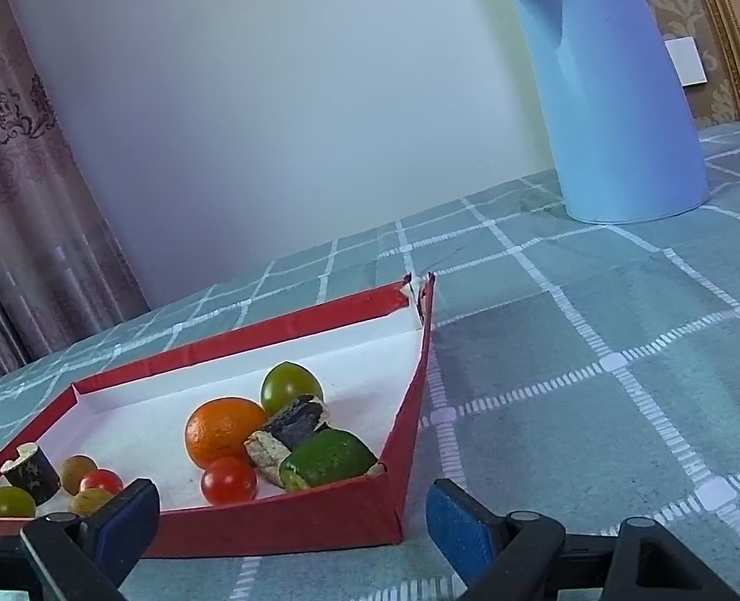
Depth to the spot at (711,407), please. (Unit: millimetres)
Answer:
185 millimetres.
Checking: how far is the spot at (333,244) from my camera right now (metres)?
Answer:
0.698 metres.
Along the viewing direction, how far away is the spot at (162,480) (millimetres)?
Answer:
280 millimetres.
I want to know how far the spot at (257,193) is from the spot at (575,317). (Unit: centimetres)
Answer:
105.8 centimetres.
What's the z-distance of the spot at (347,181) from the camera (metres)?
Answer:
1.181 metres.
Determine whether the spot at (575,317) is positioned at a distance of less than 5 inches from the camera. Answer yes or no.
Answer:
No.
